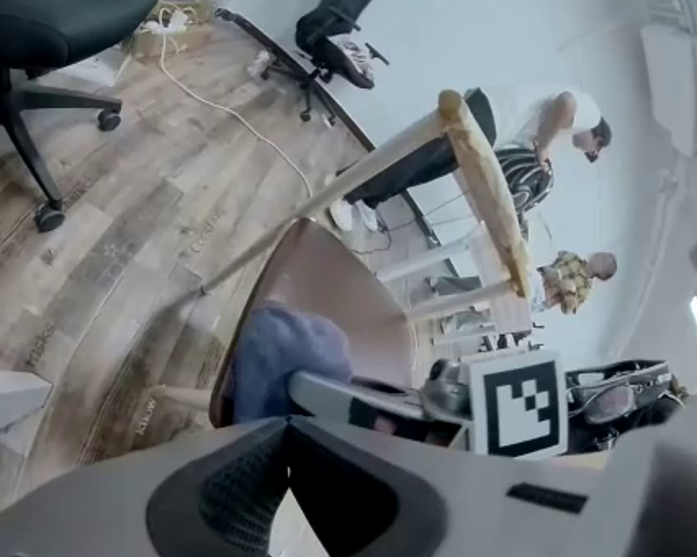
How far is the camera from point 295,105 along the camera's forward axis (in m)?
1.507

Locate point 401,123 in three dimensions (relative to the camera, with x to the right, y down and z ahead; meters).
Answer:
(0.528, -1.392, 2.129)

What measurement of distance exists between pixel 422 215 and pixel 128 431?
116.43 inches

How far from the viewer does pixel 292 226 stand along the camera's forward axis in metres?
0.361

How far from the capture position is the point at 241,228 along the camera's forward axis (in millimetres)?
791

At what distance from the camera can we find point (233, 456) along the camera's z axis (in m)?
0.062

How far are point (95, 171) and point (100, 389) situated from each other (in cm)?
57.7

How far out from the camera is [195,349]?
20.88 inches

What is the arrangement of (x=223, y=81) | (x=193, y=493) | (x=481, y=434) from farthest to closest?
(x=223, y=81)
(x=481, y=434)
(x=193, y=493)

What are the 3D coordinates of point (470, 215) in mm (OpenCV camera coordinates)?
(1344, -691, 2691)

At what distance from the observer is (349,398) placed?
0.519 feet

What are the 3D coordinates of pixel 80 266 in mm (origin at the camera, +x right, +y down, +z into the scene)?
(-588, -46, 353)

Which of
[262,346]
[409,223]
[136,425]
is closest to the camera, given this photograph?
[262,346]

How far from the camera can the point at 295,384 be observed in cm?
17.7

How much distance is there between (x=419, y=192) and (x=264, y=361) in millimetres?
2733

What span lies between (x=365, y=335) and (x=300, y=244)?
17.9 cm

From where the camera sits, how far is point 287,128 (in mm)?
1296

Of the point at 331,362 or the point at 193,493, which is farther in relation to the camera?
the point at 331,362

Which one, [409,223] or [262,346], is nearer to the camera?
[262,346]

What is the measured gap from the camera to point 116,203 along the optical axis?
46.0 cm

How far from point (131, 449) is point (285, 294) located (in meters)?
0.509

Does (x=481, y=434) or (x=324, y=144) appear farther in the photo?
(x=324, y=144)

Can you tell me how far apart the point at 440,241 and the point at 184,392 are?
310.2cm
